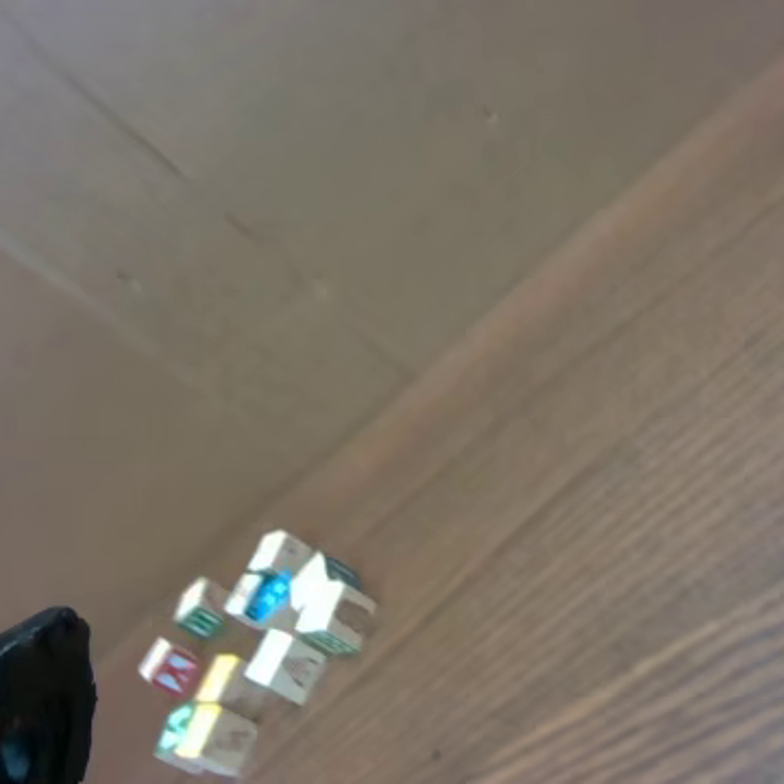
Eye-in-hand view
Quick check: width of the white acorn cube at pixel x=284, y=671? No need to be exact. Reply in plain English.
41 millimeters, roughly.
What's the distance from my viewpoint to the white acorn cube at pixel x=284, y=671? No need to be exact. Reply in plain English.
Looks like 410 millimeters.
